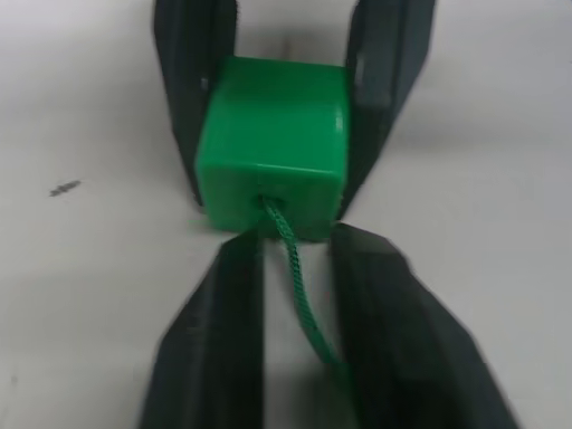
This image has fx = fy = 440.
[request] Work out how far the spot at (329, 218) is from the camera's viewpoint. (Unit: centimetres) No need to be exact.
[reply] Maybe 9cm.
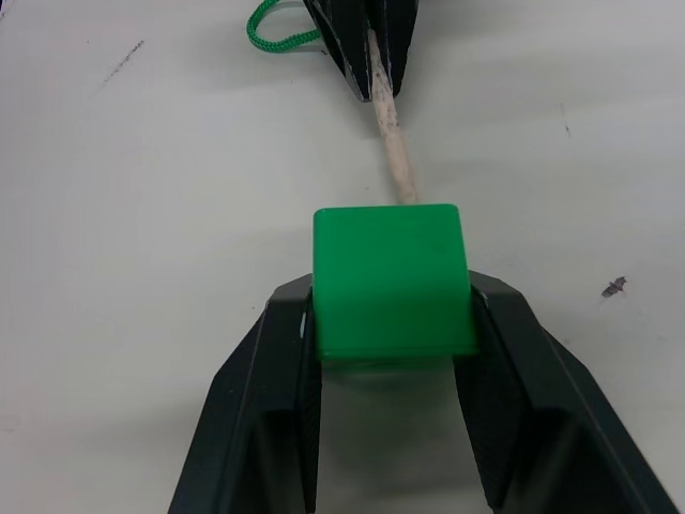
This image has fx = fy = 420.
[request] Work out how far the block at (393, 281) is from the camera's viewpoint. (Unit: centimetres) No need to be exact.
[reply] Maybe 7cm.
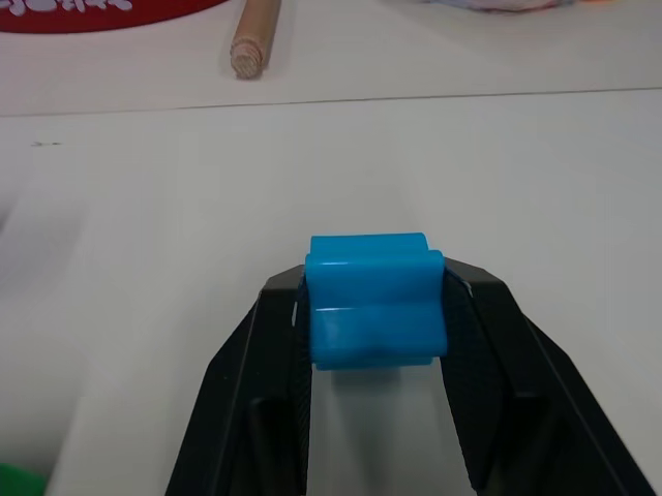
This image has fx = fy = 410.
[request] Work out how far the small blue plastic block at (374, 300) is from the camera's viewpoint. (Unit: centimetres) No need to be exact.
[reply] Maybe 9cm.
